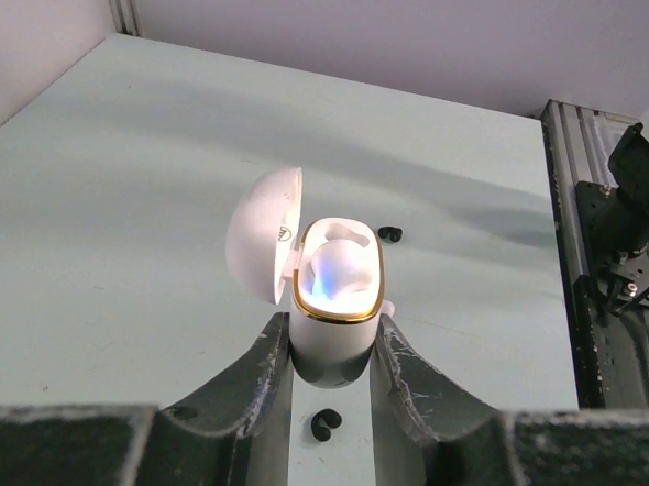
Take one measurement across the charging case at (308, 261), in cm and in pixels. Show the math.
Actual span ≈ 5.2 cm
Edge pixels: (255, 183), (369, 352)
Span in the image = √((369 - 255)² + (352 - 183)²) = 204 px
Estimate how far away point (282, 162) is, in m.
0.606
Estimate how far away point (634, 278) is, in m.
0.519
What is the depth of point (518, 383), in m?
0.441
